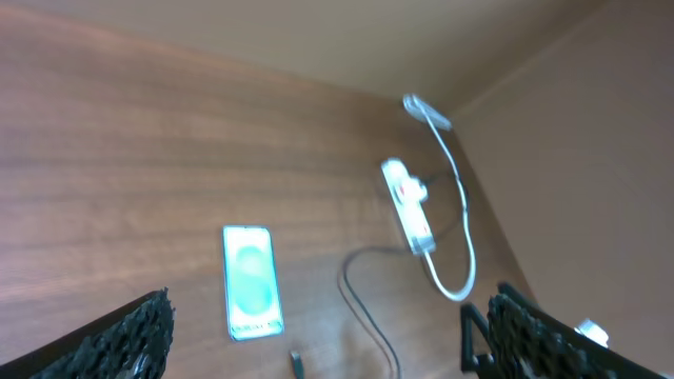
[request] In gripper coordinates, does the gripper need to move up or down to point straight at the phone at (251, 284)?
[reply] Down
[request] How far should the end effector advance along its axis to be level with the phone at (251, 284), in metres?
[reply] Approximately 0.28 m
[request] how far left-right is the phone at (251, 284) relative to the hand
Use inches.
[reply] Left by 5 in
